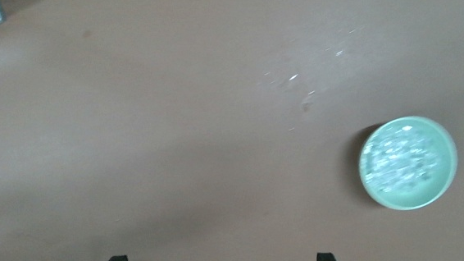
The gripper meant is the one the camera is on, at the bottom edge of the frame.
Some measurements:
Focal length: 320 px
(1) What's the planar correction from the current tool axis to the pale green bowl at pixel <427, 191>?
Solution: 0.287 metres to the right; 0.047 metres down
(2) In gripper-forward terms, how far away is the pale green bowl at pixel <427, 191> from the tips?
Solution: 0.300 metres
